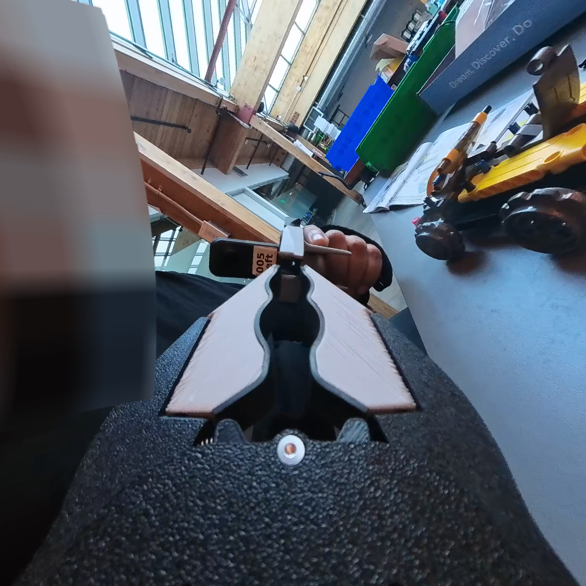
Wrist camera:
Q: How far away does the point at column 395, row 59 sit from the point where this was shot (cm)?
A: 134.4
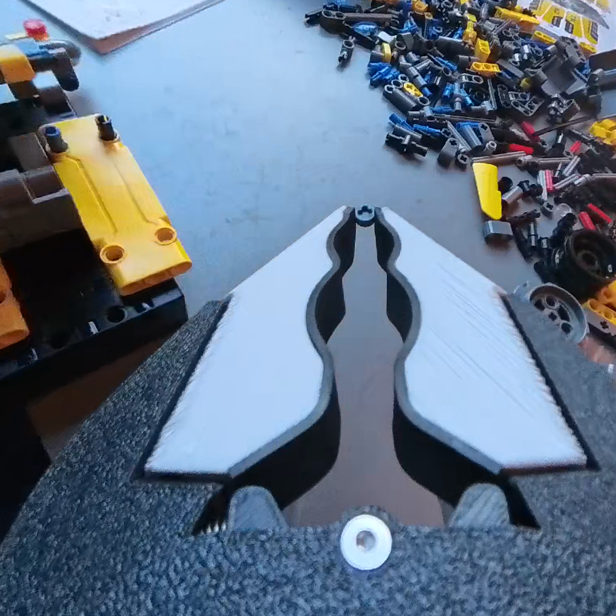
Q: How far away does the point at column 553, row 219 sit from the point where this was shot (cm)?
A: 23.0
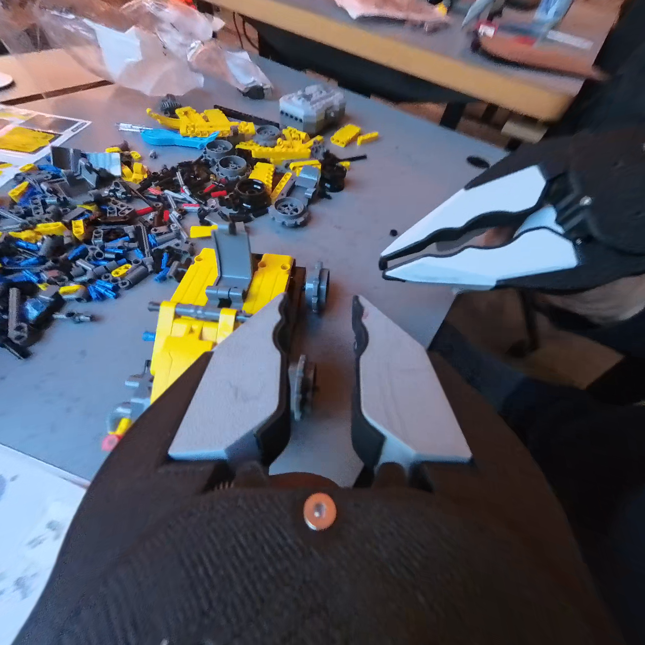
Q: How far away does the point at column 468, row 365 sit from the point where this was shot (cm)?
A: 32.0
